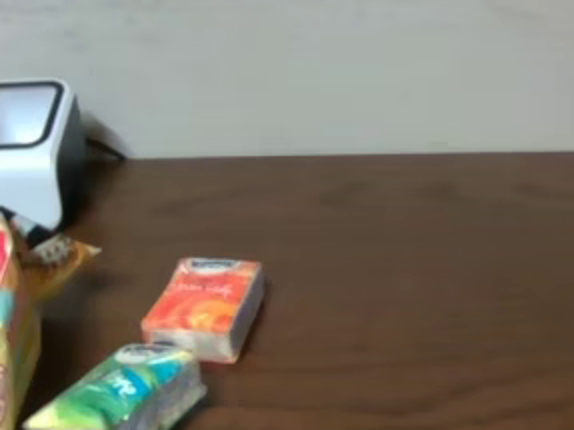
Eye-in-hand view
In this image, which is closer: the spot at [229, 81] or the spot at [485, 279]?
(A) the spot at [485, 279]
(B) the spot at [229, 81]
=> A
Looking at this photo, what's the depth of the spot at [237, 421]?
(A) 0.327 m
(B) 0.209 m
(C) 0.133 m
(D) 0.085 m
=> A
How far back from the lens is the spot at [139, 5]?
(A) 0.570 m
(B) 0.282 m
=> A
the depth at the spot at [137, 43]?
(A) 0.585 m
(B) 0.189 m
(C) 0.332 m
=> A
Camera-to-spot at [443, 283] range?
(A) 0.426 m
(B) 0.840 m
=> A
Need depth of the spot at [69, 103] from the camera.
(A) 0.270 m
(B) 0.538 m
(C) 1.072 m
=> B
